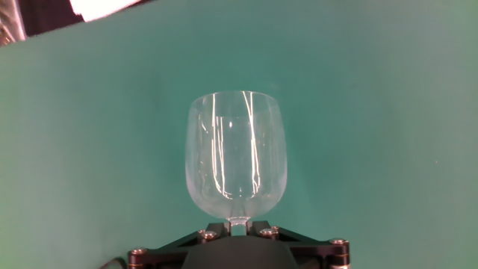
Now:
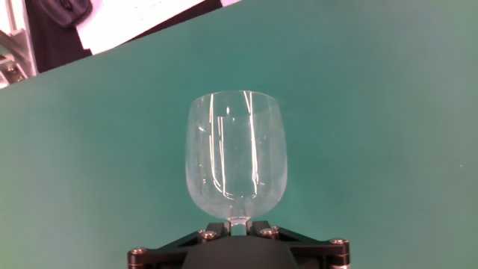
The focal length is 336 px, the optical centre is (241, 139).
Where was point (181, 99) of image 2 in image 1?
[177, 78]
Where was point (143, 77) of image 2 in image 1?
[138, 51]
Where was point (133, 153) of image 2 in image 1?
[127, 130]
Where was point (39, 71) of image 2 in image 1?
[28, 34]
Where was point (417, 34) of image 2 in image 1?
[412, 32]
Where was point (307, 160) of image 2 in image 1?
[295, 149]
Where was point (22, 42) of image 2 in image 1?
[6, 1]
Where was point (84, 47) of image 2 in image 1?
[75, 11]
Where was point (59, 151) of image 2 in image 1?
[51, 122]
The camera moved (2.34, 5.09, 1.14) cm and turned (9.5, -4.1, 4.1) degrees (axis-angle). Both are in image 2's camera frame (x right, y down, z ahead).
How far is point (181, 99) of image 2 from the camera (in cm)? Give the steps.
Match in image 1: (177, 78)
Lens distortion: small
With the camera's turn undone = (177, 78) rotated by (-9.5, 4.1, -4.1) degrees = (200, 138)
Parallax in y = 138 − 99 = 39 px
Pixels from centre = 138 − 139 = -1 px
Depth = (focal length × move down − pixels from centre × move ahead) ÷ parallax = (336 × 5.09 − (-1) × 1.14) ÷ 39 = (1710.24 − (-1.14)) ÷ 39 = 1711.38 ÷ 39 = 43.9 cm
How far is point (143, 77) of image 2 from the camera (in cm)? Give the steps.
Match in image 1: (138, 51)
Lens distortion: small
With the camera's turn undone = (138, 51) rotated by (-9.5, 4.1, -4.1) degrees = (162, 116)
Parallax in y = 116 − 77 = 39 px
Pixels from centre = 116 − 139 = -23 px
Depth = (focal length × move down − pixels from centre × move ahead) ÷ parallax = (336 × 5.09 − (-23) × 1.14) ÷ 39 = (1710.24 − (-26.22)) ÷ 39 = 1736.46 ÷ 39 = 44.5 cm
